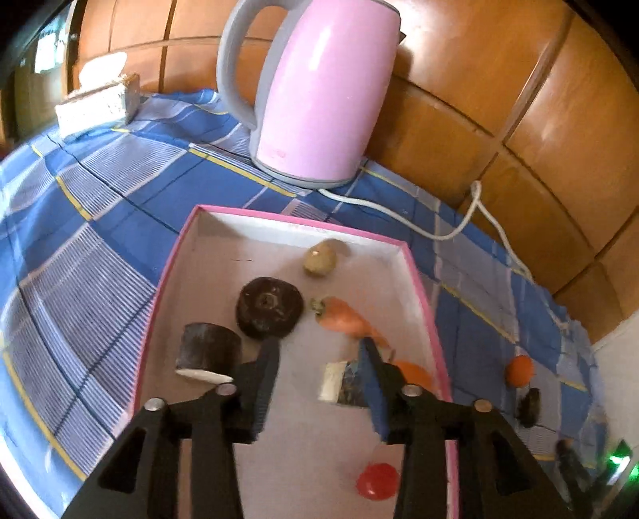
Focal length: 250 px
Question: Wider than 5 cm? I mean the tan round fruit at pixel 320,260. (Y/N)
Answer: N

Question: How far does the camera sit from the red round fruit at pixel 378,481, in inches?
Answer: About 3.9 in

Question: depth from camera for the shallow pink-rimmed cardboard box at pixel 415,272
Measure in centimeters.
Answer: About 20.2 cm

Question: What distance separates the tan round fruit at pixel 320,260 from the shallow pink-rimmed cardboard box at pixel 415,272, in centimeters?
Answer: About 8.5 cm

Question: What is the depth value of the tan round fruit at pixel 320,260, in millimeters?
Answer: About 188 mm

